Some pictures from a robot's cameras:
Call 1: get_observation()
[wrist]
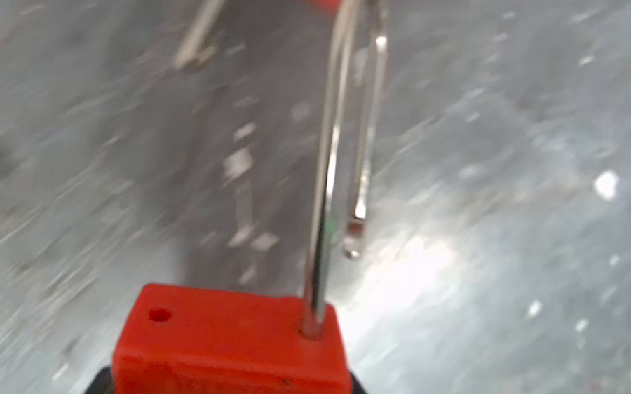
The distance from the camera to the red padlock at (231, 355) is 3.2 inches.
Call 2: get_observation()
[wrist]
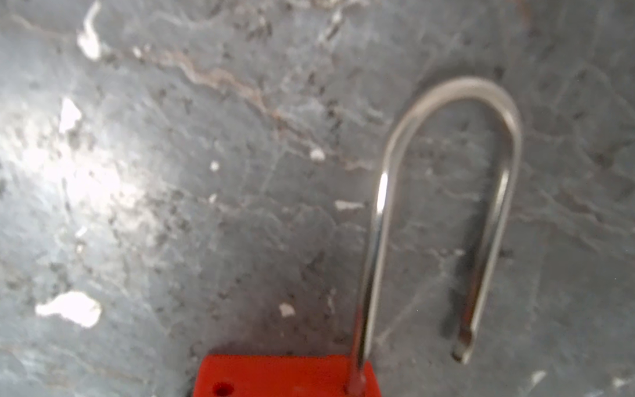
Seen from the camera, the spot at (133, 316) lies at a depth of 3.2 inches.
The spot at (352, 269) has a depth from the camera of 3.3 inches.
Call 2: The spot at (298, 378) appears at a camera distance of 3.3 inches.
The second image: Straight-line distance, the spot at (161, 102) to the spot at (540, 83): 2.7 inches.
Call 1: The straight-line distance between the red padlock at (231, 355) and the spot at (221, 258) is 1.8 inches.
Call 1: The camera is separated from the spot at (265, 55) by 4.2 inches.
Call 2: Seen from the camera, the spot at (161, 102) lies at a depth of 2.6 inches.
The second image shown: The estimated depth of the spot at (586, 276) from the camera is 3.6 inches.
